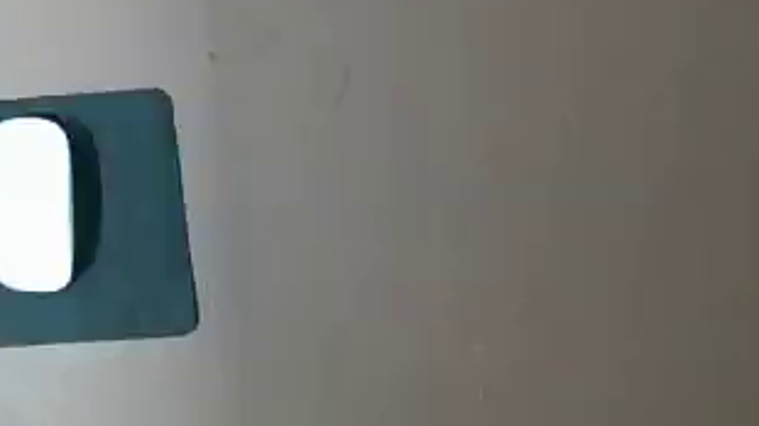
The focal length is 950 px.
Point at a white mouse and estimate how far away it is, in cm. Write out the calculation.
Location: (23, 165)
Edge pixels: (25, 118), (25, 292)
Apparent size = 292 - 118 = 174 px
Real size ~ 11.1 cm
Depth = focal length * real size / apparent size = 950 * 11.1 / 174 = 60.6 cm
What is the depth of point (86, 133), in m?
0.607
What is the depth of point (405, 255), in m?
0.614
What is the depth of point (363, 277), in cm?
61.7
